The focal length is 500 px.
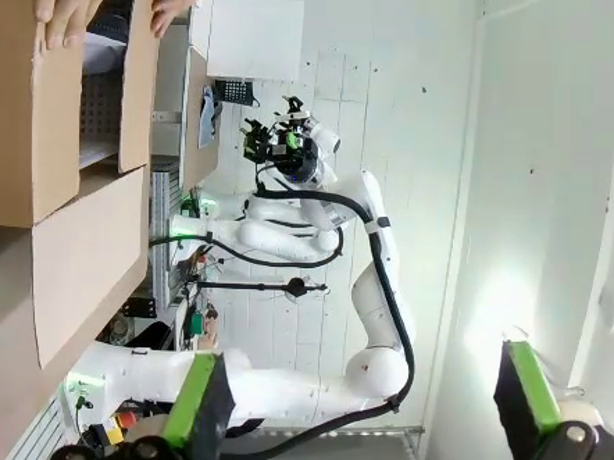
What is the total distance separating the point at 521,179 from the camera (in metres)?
2.594

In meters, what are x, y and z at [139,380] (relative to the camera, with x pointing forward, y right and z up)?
(0.951, -0.338, -0.305)

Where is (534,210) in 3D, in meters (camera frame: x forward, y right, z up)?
(2.471, 1.195, 0.093)

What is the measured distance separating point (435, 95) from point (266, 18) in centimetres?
148.1

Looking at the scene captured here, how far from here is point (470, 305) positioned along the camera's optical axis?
319.6cm

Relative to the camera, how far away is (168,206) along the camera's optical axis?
2016 mm

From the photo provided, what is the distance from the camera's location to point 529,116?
2.508 meters

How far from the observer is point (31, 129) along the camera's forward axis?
32.6 cm

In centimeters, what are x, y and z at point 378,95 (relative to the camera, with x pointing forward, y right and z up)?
(324.3, 47.4, 89.4)

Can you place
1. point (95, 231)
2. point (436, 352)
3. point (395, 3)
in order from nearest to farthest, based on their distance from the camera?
point (95, 231) → point (395, 3) → point (436, 352)

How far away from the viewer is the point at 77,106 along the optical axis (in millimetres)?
397

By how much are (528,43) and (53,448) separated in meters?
2.797

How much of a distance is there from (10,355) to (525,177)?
102.49 inches

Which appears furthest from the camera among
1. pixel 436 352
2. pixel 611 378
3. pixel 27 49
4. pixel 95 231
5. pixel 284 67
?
pixel 436 352

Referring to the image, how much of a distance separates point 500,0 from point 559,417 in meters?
3.281

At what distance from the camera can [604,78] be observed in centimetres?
184.1

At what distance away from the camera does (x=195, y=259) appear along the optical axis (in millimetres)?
2296

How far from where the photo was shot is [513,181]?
106.23 inches

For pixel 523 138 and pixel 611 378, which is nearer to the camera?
pixel 611 378

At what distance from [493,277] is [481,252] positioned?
0.711 feet

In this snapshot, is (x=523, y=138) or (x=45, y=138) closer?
(x=45, y=138)

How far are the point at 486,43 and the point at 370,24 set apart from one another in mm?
787

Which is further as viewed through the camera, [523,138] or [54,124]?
[523,138]
